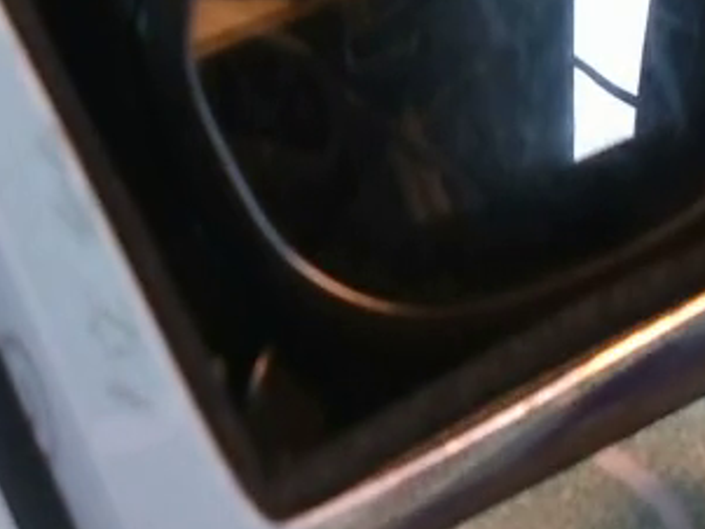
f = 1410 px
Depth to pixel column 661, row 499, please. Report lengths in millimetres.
124
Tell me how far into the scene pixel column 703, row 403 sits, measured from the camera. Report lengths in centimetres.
12.9
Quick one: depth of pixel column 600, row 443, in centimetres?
12.1
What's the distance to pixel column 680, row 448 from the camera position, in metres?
0.127
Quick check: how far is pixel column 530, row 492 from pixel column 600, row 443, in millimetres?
7
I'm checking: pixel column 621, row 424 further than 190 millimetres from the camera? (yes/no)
no
